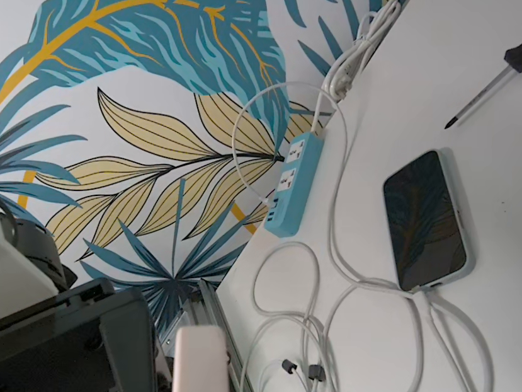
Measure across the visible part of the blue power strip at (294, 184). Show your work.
Actual size ≈ 16.4 cm
Edge pixels: (278, 235), (312, 133)
Size in pixels = √((312 − 278)² + (235 − 133)²) = 108 px
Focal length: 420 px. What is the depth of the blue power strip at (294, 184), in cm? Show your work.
Depth = focal length × actual size / size in pixels = 420 × 16.4 / 108 = 63.8 cm
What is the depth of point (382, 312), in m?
0.451
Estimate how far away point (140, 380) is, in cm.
14.6
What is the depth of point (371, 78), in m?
0.646
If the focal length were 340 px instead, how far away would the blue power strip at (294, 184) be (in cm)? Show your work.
Depth = focal length × actual size / size in pixels = 340 × 16.4 / 108 = 51.6 cm
